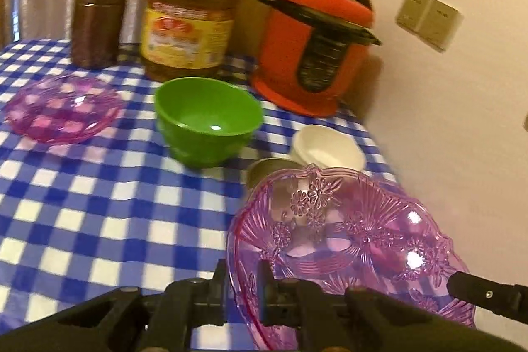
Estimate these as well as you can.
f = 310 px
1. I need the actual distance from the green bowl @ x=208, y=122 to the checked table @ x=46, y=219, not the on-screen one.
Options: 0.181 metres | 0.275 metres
0.275 metres
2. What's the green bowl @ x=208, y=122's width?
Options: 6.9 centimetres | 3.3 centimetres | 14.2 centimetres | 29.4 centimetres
14.2 centimetres
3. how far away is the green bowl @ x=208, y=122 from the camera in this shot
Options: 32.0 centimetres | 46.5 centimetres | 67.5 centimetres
46.5 centimetres
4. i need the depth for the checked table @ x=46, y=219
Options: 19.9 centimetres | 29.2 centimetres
29.2 centimetres
